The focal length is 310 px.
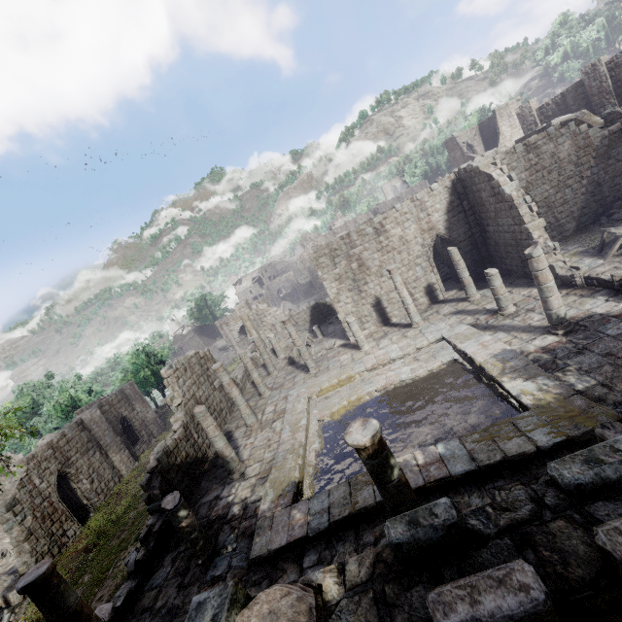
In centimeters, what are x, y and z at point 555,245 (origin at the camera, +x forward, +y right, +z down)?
(1445, 1135, -305)

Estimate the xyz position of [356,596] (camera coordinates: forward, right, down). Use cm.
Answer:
(224, 33, 206)

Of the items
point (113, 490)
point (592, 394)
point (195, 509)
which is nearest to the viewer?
point (592, 394)

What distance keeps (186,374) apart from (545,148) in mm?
25099

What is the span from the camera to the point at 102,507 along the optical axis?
21188 millimetres

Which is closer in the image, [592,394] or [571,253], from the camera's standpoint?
[592,394]

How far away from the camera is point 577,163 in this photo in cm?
1884

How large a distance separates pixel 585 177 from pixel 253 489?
82.7 ft

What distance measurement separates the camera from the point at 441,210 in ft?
65.0

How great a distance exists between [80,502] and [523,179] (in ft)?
119

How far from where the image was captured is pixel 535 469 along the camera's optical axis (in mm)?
7172

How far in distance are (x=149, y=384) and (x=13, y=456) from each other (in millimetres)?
13794

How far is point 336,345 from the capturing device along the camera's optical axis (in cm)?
2234

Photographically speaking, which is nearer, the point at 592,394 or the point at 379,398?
the point at 592,394

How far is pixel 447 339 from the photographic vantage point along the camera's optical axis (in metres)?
14.5

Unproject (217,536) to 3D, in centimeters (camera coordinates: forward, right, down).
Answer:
(1041, -314, 756)

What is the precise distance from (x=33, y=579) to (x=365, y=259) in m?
19.3

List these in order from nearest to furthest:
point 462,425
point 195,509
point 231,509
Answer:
1. point 462,425
2. point 231,509
3. point 195,509

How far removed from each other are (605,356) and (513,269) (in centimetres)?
981

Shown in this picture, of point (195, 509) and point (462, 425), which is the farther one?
point (195, 509)

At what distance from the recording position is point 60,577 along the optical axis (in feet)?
20.2

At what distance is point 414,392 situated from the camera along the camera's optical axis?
12922 mm

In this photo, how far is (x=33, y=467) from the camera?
1922 cm
